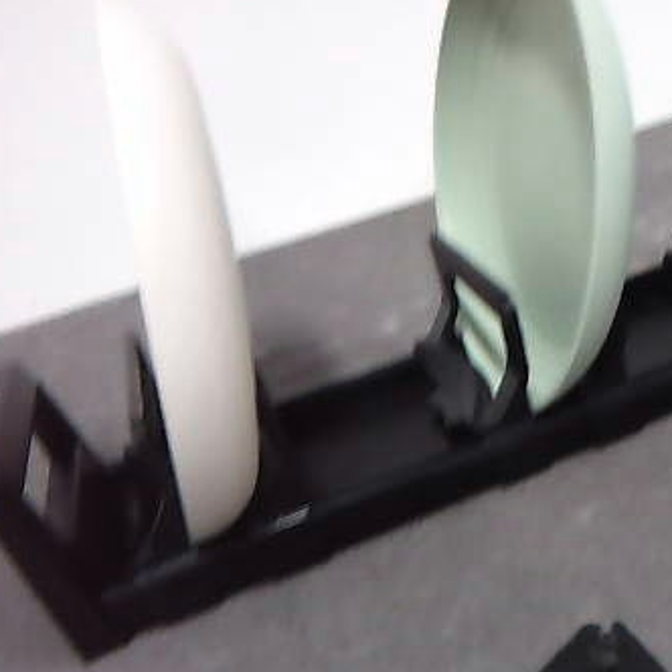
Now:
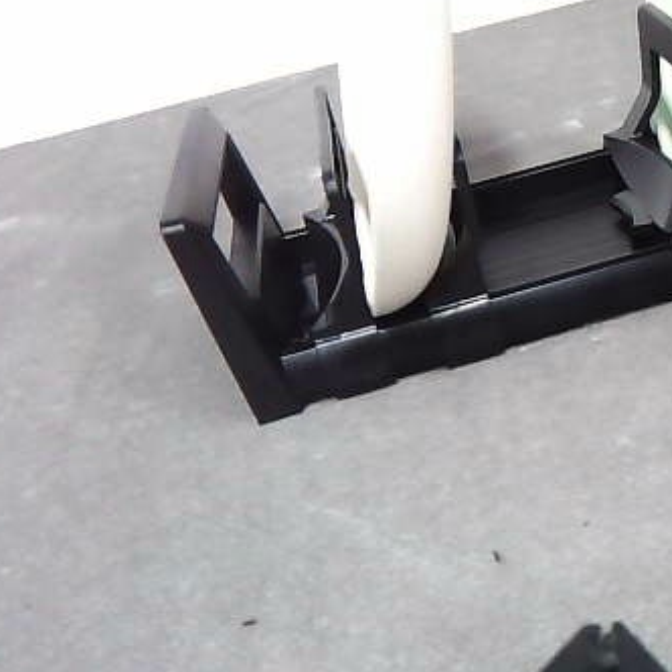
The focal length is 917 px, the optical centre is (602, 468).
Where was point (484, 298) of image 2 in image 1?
[305, 510]
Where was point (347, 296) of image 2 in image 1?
[166, 525]
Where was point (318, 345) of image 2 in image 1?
[139, 577]
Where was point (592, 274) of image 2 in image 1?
[408, 476]
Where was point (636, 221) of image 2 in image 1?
[448, 421]
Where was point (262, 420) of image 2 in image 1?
[86, 659]
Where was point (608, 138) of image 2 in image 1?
[418, 345]
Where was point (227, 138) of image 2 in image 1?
[38, 389]
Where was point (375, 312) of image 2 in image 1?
[195, 538]
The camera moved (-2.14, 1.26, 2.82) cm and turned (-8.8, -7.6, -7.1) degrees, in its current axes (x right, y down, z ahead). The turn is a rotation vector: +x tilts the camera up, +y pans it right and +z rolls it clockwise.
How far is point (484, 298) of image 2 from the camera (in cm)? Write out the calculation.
In image 1: (305, 510)
Lens distortion: small
Without the rotation = (305, 510) rotated by (8.8, 7.6, 7.1) degrees = (439, 341)
Shift in x = 439 - 484 = -45 px
Pixels from centre = 439 - 602 = -163 px
Depth = (focal length × move right - pixels from centre × move ahead) / shift = (917 × (-2.14) - (-163) × 2.82) / (-45) = (-1962.38 - (-459.66)) / (-45) = -1502.72 / (-45) = 33.4 cm
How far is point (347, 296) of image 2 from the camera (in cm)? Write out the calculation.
In image 1: (166, 525)
Lens distortion: small
Without the rotation = (166, 525) rotated by (8.8, 7.6, 7.1) degrees = (310, 340)
Shift in y = 340 - 296 = 44 px
Pixels from centre = 340 - 468 = -128 px
Depth = (focal length × move down - pixels from centre × move ahead) / shift = (917 × 1.26 - (-128) × 2.82) / 44 = (1155.42 - (-360.96)) / 44 = 1516.38 / 44 = 34.5 cm
